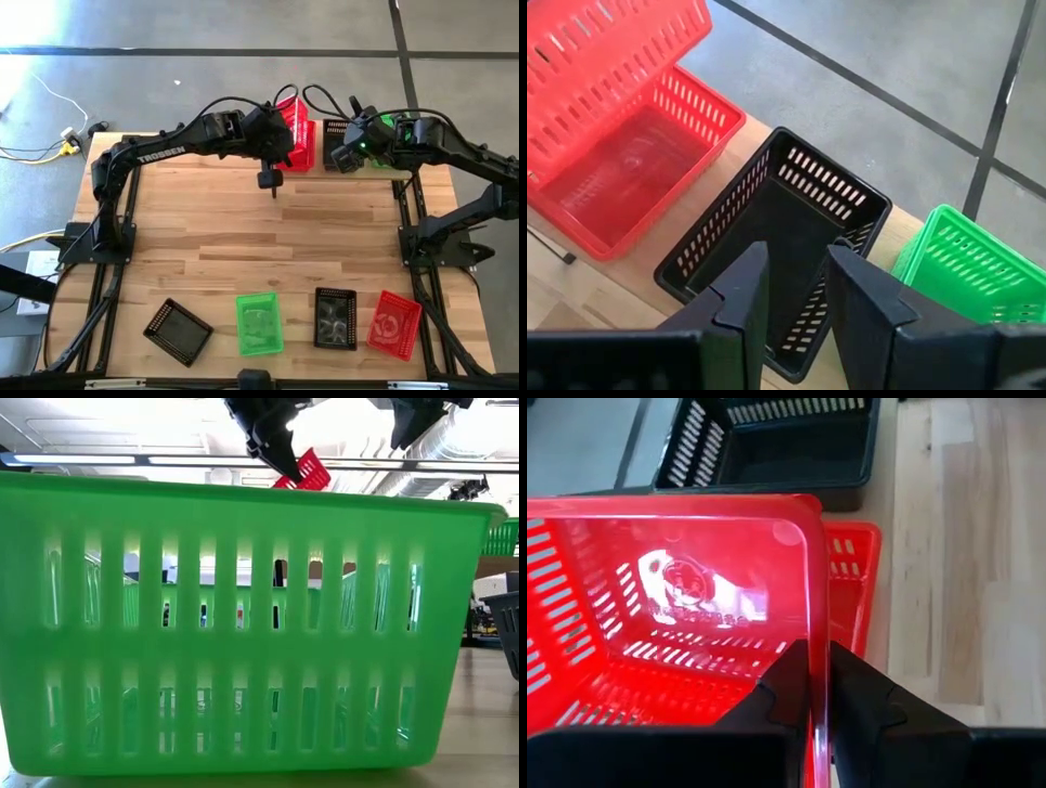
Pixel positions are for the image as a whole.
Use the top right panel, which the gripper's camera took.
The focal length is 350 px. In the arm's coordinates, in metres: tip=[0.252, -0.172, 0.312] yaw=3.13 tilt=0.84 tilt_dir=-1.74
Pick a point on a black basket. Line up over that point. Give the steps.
Black basket: pixel (781, 226)
Going straight down, the gripper lands at: (722, 341)
Offset right in the image ≈ 0.037 m
Offset up in the image ≈ 0.084 m
Image right, in the arm's axes = (cos(yaw), sin(yaw)) = (cos(3.13), sin(3.13)) = (-1.000, 0.012)
Image up, in the arm's axes = (-sin(yaw), cos(yaw)) = (-0.012, -1.000)
Move = offset right × image right + offset up × image up = 0.037 × (-1.000, 0.012) + 0.084 × (-0.012, -1.000) = (-0.038, -0.084) m
Target = tip + move = (0.252, -0.172) + (-0.038, -0.084) = (0.214, -0.256) m
Distance to move = √((-0.038)² + (-0.084)²) = 0.092 m
Lined up already (within 0.02 m)? 0.092 ≥ 0.02, so no
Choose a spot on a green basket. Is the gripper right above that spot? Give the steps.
Green basket: pixel (976, 266)
Going straight down, the gripper lands at: (722, 341)
Offset right in the image ≈ 0.198 m
Offset up in the image ≈ 0.050 m
Image right, in the arm's axes = (cos(yaw), sin(yaw)) = (cos(3.13), sin(3.13)) = (-1.000, 0.012)
Image up, in the arm's axes = (-sin(yaw), cos(yaw)) = (-0.012, -1.000)
Move = offset right × image right + offset up × image up = 0.198 × (-1.000, 0.012) + 0.050 × (-0.012, -1.000) = (-0.199, -0.048) m
Target = tip + move = (0.252, -0.172) + (-0.199, -0.048) = (0.053, -0.220) m
Distance to move = √((-0.199)² + (-0.048)²) = 0.205 m
Lined up (within 0.02 m)? 0.205 ≥ 0.02, so no
